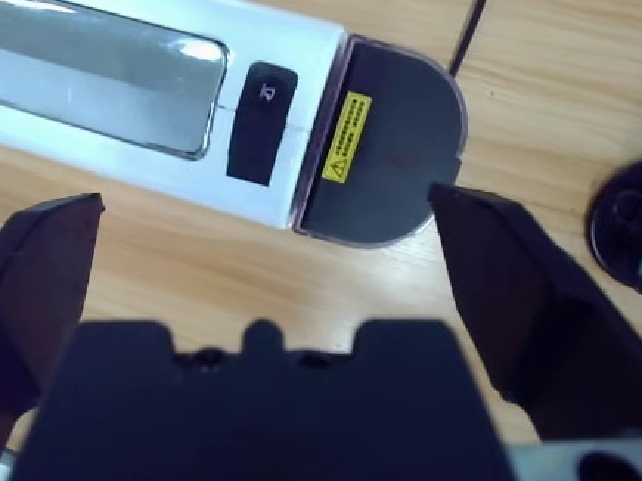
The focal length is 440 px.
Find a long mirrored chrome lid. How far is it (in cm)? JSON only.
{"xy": [123, 78], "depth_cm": 18.5}
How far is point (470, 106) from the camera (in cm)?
36.7
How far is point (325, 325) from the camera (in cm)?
41.7
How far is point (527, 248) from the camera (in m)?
0.083
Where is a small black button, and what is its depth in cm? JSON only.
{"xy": [260, 117], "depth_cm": 17.6}
